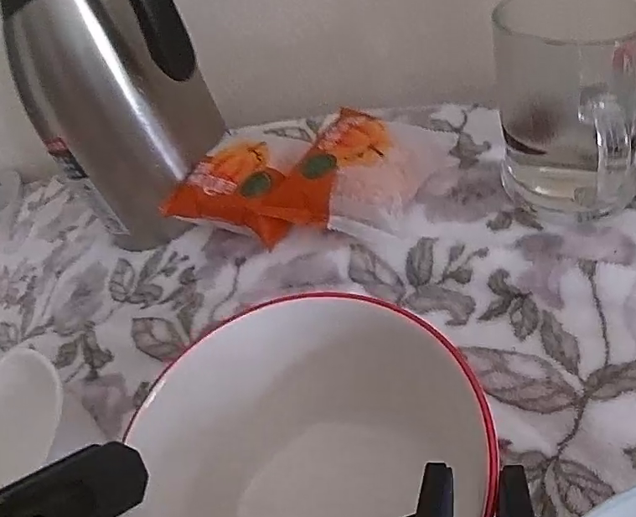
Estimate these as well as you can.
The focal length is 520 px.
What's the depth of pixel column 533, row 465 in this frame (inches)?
Its depth is about 7.3 inches.
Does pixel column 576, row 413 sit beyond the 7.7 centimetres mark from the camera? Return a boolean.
true
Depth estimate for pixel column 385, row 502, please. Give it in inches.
I'd say 5.9 inches.
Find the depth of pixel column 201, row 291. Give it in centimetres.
It's roughly 33.0 centimetres from the lens.
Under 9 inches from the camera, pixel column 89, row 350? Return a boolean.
false
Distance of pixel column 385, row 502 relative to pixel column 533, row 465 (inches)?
3.0 inches
